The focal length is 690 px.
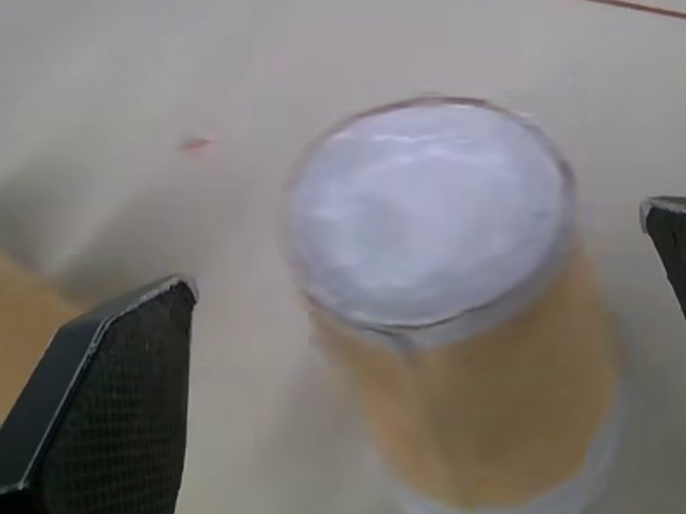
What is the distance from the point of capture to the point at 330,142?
130 millimetres

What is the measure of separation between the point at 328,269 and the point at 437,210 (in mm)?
21

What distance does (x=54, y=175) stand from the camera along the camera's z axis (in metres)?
0.262

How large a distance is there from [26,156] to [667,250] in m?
0.251

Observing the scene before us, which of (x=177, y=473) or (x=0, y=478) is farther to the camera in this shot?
(x=177, y=473)

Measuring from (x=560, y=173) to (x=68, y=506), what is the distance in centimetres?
8.8

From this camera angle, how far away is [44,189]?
0.845ft

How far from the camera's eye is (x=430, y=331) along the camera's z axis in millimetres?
107

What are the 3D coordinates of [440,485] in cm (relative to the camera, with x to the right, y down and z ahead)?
(2.0, 4.5, 13.7)

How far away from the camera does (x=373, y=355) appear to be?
0.116m

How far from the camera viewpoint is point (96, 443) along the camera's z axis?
0.230ft

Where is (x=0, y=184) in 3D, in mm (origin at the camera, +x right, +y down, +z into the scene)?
(-132, -28, 265)

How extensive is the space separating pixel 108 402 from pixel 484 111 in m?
0.084

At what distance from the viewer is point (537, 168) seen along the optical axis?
11.5cm

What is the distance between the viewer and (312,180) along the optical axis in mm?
126

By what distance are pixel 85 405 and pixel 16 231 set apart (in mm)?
201

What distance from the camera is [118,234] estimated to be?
0.235 meters

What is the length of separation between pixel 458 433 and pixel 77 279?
15.1 centimetres

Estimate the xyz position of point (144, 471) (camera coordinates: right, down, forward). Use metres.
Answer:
(-0.023, 0.025, 0.080)

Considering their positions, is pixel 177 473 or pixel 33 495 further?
pixel 177 473
